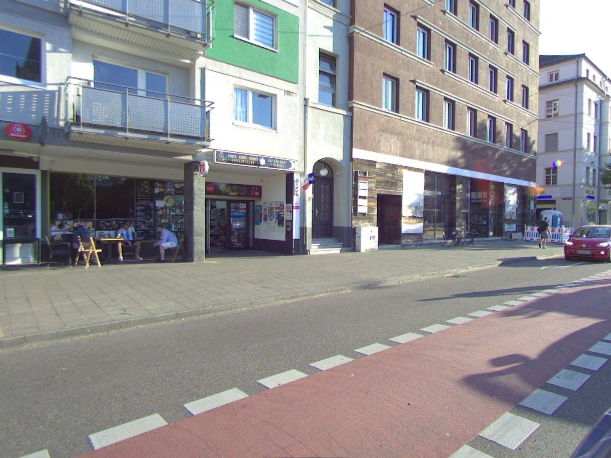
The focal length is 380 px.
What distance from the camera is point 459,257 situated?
1441 cm

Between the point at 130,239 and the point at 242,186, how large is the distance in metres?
4.92

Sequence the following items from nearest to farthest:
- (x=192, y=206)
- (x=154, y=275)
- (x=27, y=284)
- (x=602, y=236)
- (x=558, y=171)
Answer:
(x=27, y=284) < (x=154, y=275) < (x=192, y=206) < (x=602, y=236) < (x=558, y=171)

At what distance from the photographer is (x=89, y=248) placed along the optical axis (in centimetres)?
1060

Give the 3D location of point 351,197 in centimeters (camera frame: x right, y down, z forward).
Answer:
(201, -132, 1639)

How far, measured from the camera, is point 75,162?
1218 centimetres

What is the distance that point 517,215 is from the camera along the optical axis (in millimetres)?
26777

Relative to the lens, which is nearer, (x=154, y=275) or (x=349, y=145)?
(x=154, y=275)

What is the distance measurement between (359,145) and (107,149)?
9962 millimetres

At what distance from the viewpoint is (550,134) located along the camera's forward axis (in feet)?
129

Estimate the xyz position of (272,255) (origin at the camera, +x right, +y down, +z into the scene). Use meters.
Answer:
(-1.21, 0.94, 14.10)

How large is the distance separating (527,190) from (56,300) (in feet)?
99.9

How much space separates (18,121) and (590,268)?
17.0 meters

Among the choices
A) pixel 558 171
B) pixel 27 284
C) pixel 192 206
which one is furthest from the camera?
pixel 558 171

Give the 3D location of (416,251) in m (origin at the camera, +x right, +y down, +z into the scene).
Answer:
(4.75, 0.93, 16.15)

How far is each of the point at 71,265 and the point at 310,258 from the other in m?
7.21

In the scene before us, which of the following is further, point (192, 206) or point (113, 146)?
point (192, 206)

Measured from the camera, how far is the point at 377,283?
946 cm

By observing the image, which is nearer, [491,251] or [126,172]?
[126,172]

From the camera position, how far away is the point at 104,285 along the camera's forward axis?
8.18 metres

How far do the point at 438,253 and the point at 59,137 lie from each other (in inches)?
534

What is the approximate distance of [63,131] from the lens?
9767 mm

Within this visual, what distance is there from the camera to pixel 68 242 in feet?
35.1
